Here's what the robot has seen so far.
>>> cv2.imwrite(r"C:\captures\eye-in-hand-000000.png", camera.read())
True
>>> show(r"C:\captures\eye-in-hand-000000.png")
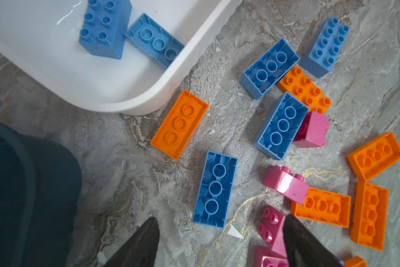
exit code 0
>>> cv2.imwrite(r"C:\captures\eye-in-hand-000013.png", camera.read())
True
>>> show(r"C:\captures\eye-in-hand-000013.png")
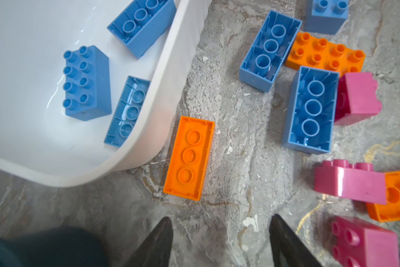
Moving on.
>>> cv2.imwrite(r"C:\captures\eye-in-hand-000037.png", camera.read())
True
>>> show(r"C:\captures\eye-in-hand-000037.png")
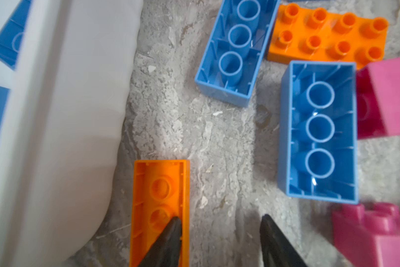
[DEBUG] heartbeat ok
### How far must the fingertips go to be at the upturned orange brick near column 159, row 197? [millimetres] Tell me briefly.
approx 38 mm

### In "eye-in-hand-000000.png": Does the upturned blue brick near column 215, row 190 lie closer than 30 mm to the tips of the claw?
No.

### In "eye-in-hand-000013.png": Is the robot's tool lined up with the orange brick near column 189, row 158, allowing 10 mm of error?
No.

